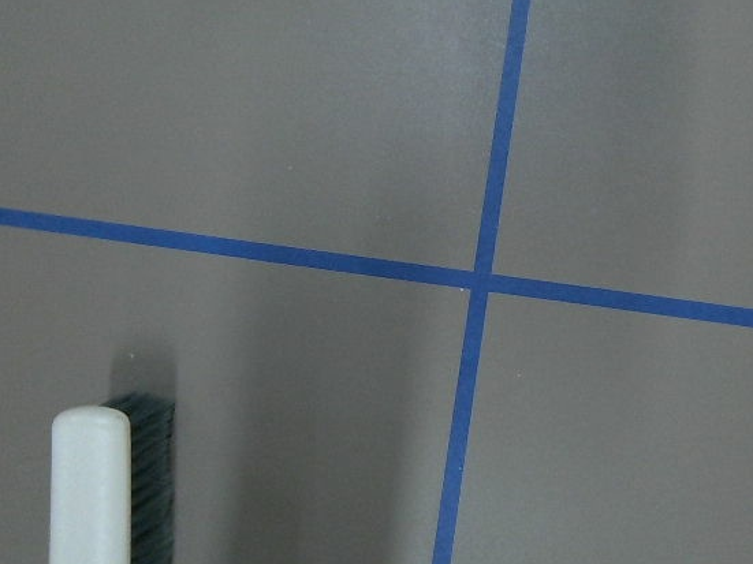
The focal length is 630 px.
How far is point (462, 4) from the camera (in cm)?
35.4
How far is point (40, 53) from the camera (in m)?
0.36
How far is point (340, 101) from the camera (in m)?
0.35
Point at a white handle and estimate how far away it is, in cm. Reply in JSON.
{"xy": [89, 545], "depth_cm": 29.9}
